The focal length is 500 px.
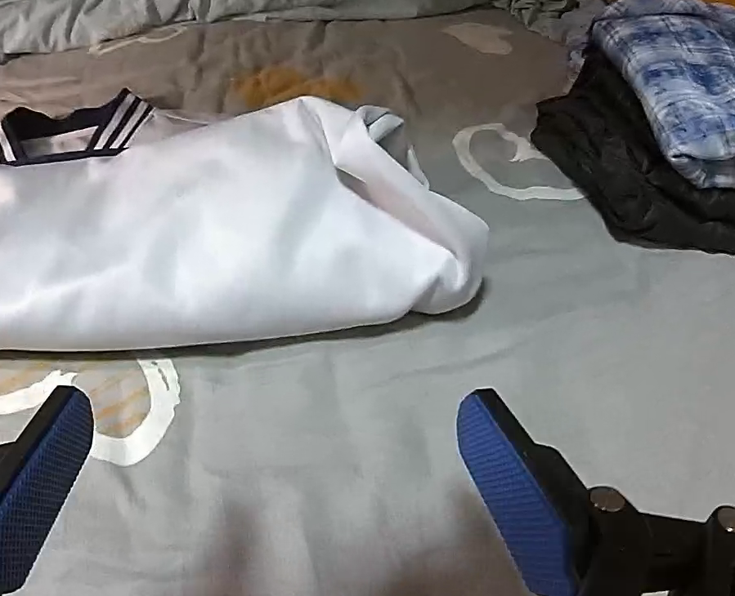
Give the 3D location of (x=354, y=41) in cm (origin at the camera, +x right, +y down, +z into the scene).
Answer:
(-0.6, -32.8, 58.8)

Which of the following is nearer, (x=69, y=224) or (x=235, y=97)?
(x=69, y=224)

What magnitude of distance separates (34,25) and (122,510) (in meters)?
0.700

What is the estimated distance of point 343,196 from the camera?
0.858ft

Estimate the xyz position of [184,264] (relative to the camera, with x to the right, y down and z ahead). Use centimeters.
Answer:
(-9.1, -1.6, 23.9)

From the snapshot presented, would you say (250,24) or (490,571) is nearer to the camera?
(490,571)

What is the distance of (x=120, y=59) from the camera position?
0.539m

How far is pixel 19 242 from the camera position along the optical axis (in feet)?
0.797

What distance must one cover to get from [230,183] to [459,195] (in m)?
0.172

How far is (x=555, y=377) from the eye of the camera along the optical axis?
0.841 ft

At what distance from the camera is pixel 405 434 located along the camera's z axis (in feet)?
0.765

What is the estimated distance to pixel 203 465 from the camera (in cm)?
21.3

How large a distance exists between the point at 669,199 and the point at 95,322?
1.226 ft

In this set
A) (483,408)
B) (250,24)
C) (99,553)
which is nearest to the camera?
(483,408)

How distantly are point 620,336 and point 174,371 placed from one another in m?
0.254

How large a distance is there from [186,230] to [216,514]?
0.144 meters

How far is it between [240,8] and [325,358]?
574 millimetres

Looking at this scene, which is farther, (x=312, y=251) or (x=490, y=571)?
(x=312, y=251)

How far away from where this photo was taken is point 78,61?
0.550 meters

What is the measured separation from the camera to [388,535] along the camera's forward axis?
20.0cm

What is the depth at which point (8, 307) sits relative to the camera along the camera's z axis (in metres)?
0.216

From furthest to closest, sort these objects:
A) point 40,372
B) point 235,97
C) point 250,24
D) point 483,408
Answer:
point 250,24, point 235,97, point 40,372, point 483,408

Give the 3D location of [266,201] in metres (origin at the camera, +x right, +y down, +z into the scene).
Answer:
(-0.052, -0.051, 0.256)
